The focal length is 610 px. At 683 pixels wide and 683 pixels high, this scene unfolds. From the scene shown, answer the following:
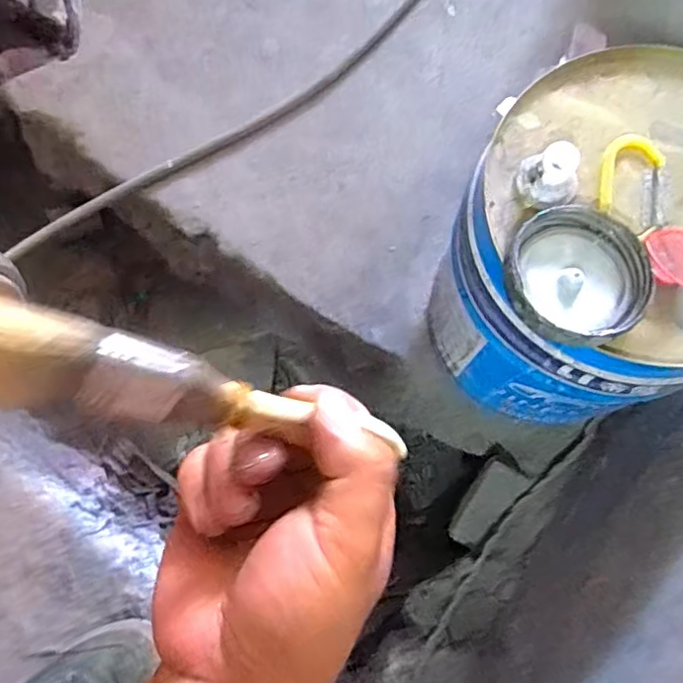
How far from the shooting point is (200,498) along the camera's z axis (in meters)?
0.22

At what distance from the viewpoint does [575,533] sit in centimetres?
64.8

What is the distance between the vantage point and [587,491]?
679 millimetres

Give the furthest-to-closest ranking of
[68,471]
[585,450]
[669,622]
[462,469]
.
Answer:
[462,469] > [68,471] > [585,450] > [669,622]

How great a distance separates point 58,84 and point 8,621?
28.84 inches

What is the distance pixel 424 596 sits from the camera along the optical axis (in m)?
0.76

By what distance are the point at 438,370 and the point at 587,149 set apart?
35.5 cm

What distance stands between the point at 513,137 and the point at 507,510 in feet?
1.55

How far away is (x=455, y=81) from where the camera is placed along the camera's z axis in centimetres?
90.0

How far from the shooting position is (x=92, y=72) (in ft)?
2.96

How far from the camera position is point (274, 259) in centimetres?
84.1

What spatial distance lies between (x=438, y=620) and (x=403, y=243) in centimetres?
48.1

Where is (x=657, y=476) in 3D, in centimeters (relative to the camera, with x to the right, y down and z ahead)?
(29.0, 12.4, 55.7)

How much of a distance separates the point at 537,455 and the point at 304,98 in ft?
1.95

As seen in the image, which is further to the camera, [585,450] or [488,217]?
[585,450]

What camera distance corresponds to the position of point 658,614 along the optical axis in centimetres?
43.8

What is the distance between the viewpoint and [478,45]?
35.98 inches

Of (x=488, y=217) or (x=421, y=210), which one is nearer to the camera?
(x=488, y=217)

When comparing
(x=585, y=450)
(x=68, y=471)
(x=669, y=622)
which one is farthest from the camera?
(x=68, y=471)

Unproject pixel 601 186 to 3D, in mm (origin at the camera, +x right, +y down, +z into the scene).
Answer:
(200, -119, 467)

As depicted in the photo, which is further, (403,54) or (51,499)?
(403,54)

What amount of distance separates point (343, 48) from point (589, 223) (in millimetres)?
608

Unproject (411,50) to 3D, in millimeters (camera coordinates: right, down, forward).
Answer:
(104, -433, 907)
